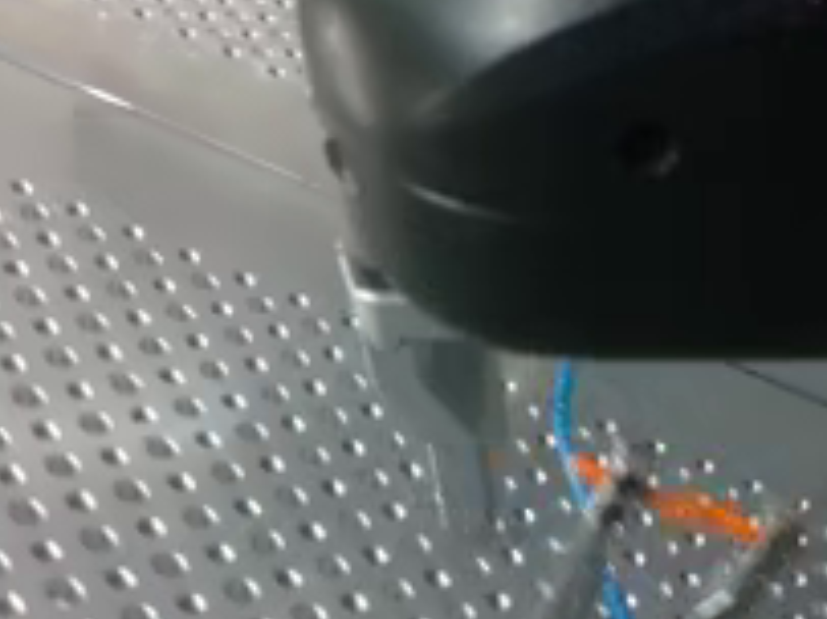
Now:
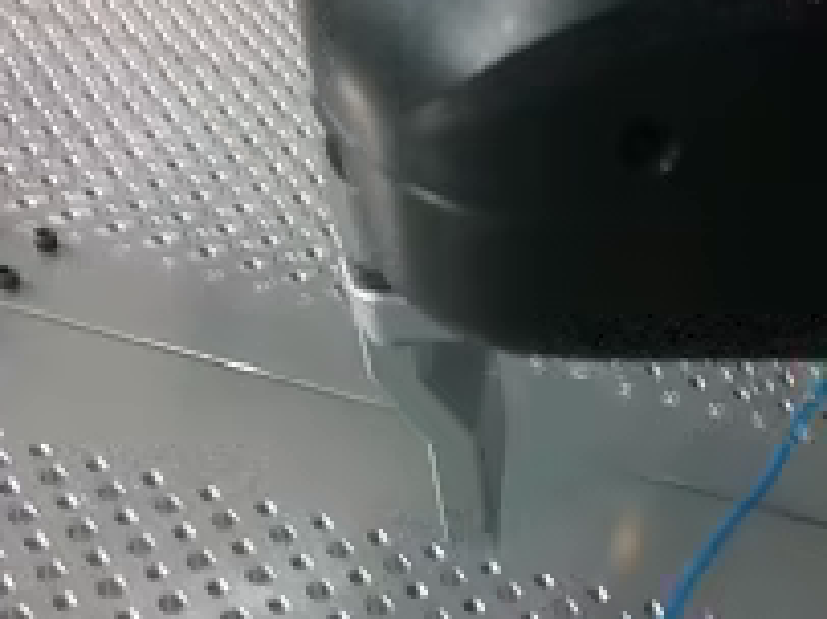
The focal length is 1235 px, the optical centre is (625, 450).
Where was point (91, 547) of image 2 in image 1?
[10, 257]
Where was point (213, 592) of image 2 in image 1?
[131, 318]
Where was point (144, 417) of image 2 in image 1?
[70, 151]
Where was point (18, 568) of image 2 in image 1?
out of view
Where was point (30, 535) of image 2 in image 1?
out of view
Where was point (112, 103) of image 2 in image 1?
out of view
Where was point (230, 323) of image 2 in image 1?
[162, 84]
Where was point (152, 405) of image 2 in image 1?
[79, 142]
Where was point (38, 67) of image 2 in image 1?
out of view
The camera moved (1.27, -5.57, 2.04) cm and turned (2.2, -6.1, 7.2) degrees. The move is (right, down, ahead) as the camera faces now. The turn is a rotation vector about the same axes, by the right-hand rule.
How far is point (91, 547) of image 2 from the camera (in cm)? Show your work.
Match in image 1: (10, 257)
Lens distortion: small
Without the rotation = (10, 257) rotated by (-2.2, 6.1, -7.2) degrees = (153, 379)
Parallax in y = 379 - 547 = -168 px
Pixels from centre = 379 - 450 = -71 px
Depth = (focal length * move down - pixels from centre * move ahead) / parallax = (1235 * (-5.57) - (-71) * 2.04) / (-168) = (-6878.95 - (-144.84)) / (-168) = -6734.11 / (-168) = 40.1 cm
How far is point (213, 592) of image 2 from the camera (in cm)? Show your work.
Match in image 1: (131, 318)
Lens distortion: small
Without the rotation = (131, 318) rotated by (-2.2, 6.1, -7.2) degrees = (269, 422)
Parallax in y = 422 - 592 = -170 px
Pixels from centre = 422 - 450 = -28 px
Depth = (focal length * move down - pixels from centre * move ahead) / parallax = (1235 * (-5.57) - (-28) * 2.04) / (-170) = (-6878.95 - (-57.12)) / (-170) = -6821.83 / (-170) = 40.1 cm
